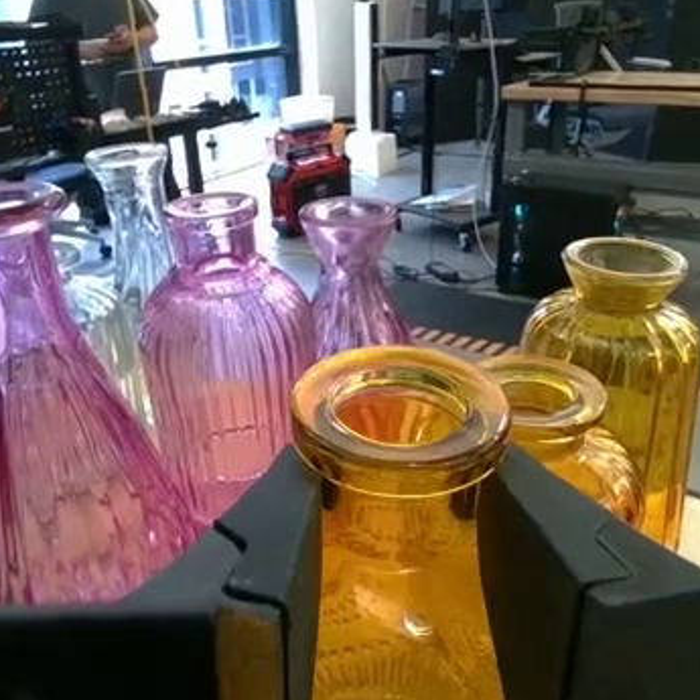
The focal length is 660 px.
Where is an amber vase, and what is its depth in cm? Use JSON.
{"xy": [396, 408], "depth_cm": 10.4}
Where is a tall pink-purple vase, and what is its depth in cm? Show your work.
Location: (226, 337)
Endpoints: (145, 372), (314, 338)
Size in pixels = √((314 − 145)² + (372 − 338)²) = 172 px
Real size ≈ 5.9 cm
Distance = focal length × real size ÷ size in pixels = 660 × 5.9 ÷ 172 = 22.6 cm
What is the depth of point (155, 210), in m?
0.304
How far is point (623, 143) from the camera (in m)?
3.262
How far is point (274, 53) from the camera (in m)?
4.799
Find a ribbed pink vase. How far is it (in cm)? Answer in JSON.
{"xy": [347, 224], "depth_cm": 24.8}
